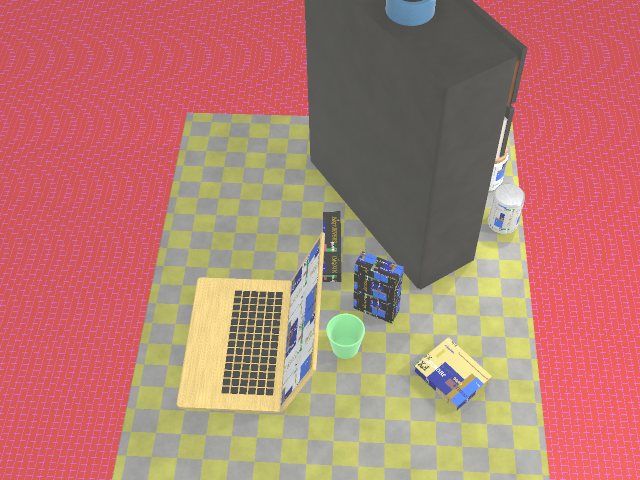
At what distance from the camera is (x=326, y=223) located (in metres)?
2.12

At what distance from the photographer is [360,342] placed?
1.89 meters

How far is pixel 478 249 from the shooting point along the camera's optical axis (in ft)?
6.92

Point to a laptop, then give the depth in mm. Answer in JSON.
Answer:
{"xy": [253, 340], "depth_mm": 1955}

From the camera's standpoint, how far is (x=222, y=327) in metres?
1.98

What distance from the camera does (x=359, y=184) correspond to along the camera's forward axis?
2.07 meters

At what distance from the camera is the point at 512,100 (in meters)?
1.72

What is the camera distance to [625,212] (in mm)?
3302

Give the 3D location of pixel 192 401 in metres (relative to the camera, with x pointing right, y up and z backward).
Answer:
(-0.271, -0.344, -1.868)

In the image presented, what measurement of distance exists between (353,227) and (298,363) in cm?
47.1

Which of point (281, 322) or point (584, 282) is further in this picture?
point (584, 282)

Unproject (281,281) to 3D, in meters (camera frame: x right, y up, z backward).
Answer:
(-0.090, -0.097, -2.049)

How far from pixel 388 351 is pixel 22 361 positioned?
1547mm

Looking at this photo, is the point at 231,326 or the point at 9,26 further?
the point at 9,26

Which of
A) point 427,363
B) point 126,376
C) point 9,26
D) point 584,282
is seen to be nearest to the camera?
point 427,363

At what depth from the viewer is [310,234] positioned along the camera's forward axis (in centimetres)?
214.5

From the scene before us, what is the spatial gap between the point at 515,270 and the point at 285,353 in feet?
1.92

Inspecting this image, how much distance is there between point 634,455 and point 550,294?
24.47 inches
